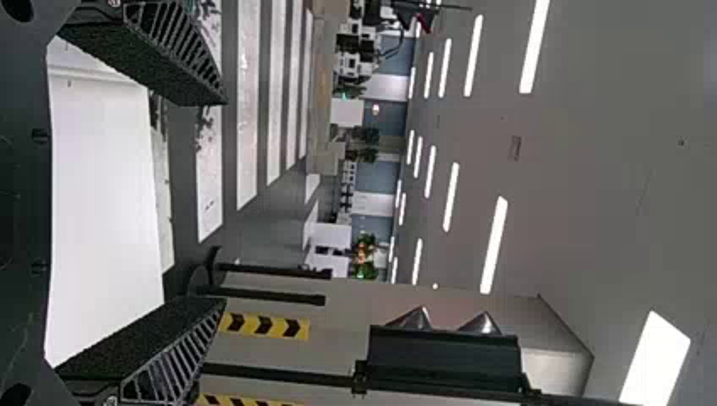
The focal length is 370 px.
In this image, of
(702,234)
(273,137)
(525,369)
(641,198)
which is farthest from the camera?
(273,137)

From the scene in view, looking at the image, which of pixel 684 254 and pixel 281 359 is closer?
pixel 684 254

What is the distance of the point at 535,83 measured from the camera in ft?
12.05

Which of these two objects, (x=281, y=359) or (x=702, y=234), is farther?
(x=281, y=359)

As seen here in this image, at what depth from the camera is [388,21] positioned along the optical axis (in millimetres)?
10407

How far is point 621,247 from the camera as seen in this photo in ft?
7.40

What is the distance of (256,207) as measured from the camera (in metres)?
3.75

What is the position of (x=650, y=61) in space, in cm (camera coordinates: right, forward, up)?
(173.6, 216.4, 83.3)

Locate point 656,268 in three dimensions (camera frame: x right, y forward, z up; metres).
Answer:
(1.623, 1.976, -0.364)

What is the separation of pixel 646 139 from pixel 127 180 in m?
2.61

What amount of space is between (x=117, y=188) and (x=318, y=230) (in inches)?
287.20

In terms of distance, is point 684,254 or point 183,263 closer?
point 684,254

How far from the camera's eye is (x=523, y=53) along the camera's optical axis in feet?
13.26

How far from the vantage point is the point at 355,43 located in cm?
853.0

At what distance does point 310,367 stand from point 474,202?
11.795 ft

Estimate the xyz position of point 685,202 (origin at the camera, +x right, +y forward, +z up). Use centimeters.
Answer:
(165.3, 183.6, -0.4)

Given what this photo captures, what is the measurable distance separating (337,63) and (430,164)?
3.25 metres

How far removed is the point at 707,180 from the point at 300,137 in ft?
15.93

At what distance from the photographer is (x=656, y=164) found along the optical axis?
6.698 feet

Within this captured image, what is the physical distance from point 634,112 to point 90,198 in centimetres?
277.5

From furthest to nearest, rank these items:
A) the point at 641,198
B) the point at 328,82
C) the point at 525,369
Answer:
the point at 328,82, the point at 525,369, the point at 641,198

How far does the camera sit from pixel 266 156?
3.94 metres

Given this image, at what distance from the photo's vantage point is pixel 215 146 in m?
2.60
